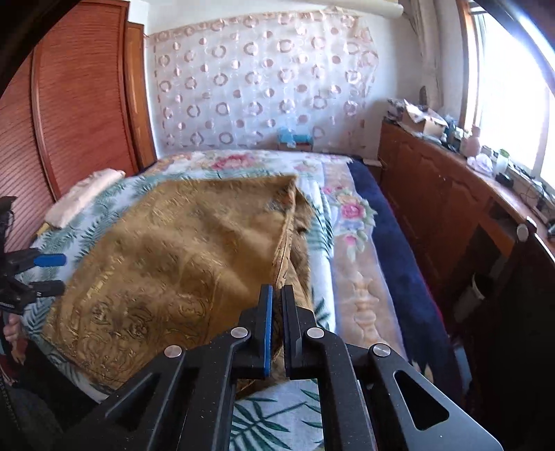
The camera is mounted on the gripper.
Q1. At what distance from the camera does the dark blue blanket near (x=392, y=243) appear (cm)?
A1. 58.0 cm

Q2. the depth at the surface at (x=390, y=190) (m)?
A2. 1.539 m

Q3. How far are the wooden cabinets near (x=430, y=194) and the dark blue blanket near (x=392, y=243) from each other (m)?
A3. 0.726 m

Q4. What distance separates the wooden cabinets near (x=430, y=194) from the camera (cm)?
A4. 99.4 cm

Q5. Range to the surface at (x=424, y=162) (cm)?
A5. 103.0 cm

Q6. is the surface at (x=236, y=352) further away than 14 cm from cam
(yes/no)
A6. no

